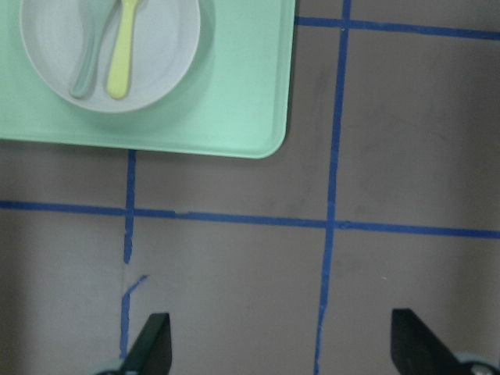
Q: If you cut the photo in half but wanted to keep the spoon at pixel (103,12), which half would you keep, left or right?
A: left
Q: Which way should a virtual pan shift the view, right or left, so that the plate at pixel (52,23) drifts toward the edge?
A: right
